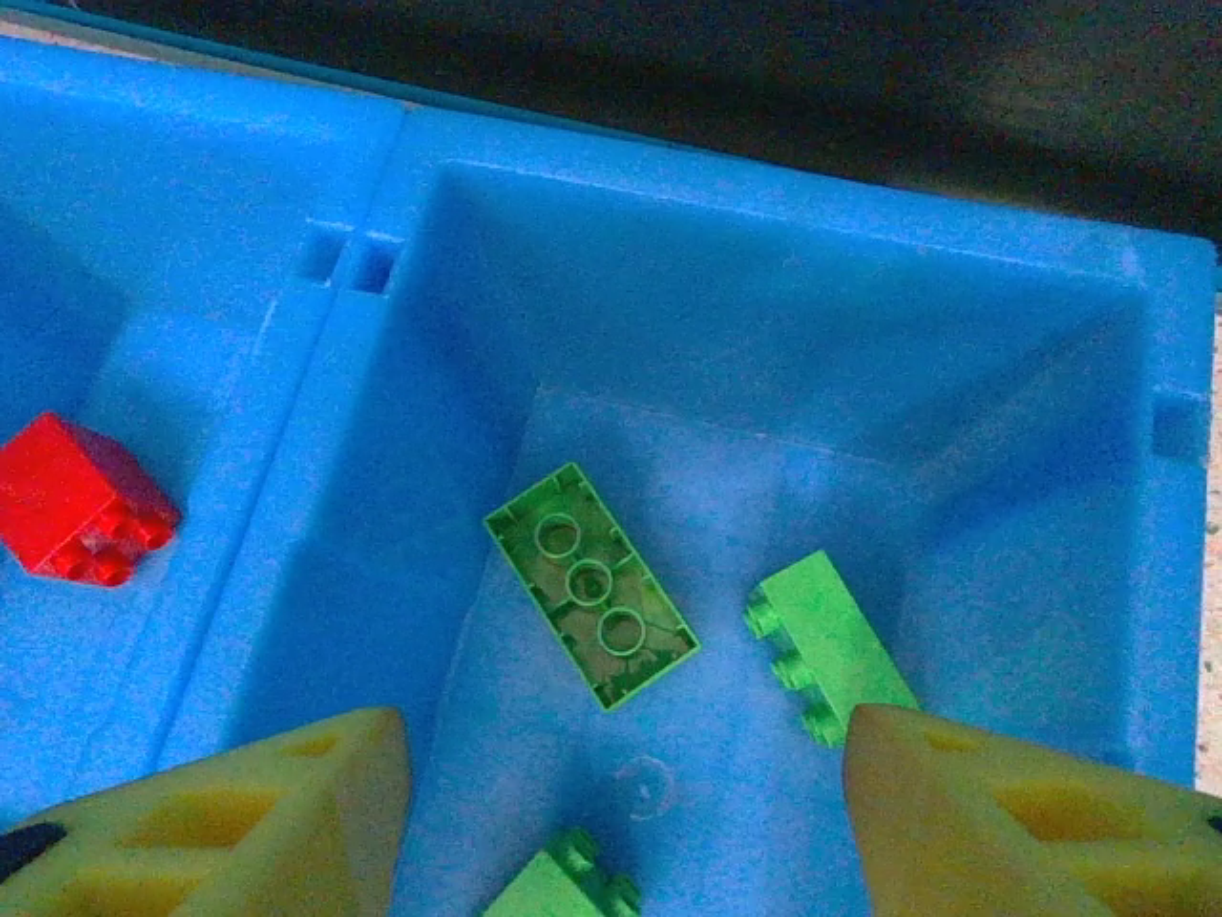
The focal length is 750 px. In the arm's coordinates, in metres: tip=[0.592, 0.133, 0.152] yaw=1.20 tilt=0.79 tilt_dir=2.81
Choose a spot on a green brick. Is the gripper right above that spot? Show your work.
Green brick: at (600, 600)
Spot straight below the gripper: (640, 730)
Error right in the image: about -0.010 m
Error up in the image: about 0.034 m
Image right, in the arm's axes = (cos(yaw), sin(yaw)) = (cos(1.20), sin(1.20)) = (0.362, 0.932)
Image up, in the arm's axes = (-sin(yaw), cos(yaw)) = (-0.932, 0.362)
Move = error right * image right + error up * image up = -0.010 * (0.362, 0.932) + 0.034 * (-0.932, 0.362) = (-0.035, 0.003) m
New position = tip + move = (0.592, 0.133) + (-0.035, 0.003) = (0.557, 0.136) m
Distance to move = sqrt((-0.035)^2 + 0.003^2) = 0.035 m
Lined up (within 0.02 m)? 0.035 >= 0.02, so no
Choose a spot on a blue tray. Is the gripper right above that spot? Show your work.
Blue tray: at (350, 314)
Spot straight below the gripper: (640, 730)
Error right in the image: about -0.050 m
Error up in the image: about 0.073 m
Image right, in the arm's axes = (cos(yaw), sin(yaw)) = (cos(1.20), sin(1.20)) = (0.362, 0.932)
Image up, in the arm's axes = (-sin(yaw), cos(yaw)) = (-0.932, 0.362)
Move = error right * image right + error up * image up = -0.050 * (0.362, 0.932) + 0.073 * (-0.932, 0.362) = (-0.086, -0.020) m
New position = tip + move = (0.592, 0.133) + (-0.086, -0.020) = (0.506, 0.113) m
Distance to move = sqrt((-0.086)^2 + (-0.020)^2) = 0.088 m
Lined up (within 0.02 m)? 0.088 >= 0.02, so no
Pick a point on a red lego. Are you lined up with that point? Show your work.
Red lego: at (83, 511)
Spot straight below the gripper: (640, 730)
Error right in the image: about -0.157 m
Error up in the image: about 0.059 m
Image right, in the arm's axes = (cos(yaw), sin(yaw)) = (cos(1.20), sin(1.20)) = (0.362, 0.932)
Image up, in the arm's axes = (-sin(yaw), cos(yaw)) = (-0.932, 0.362)
Move = error right * image right + error up * image up = -0.157 * (0.362, 0.932) + 0.059 * (-0.932, 0.362) = (-0.112, -0.125) m
New position = tip + move = (0.592, 0.133) + (-0.112, -0.125) = (0.480, 0.008) m
Distance to move = sqrt((-0.112)^2 + (-0.125)^2) = 0.168 m
Lined up (within 0.02 m)? 0.168 >= 0.02, so no
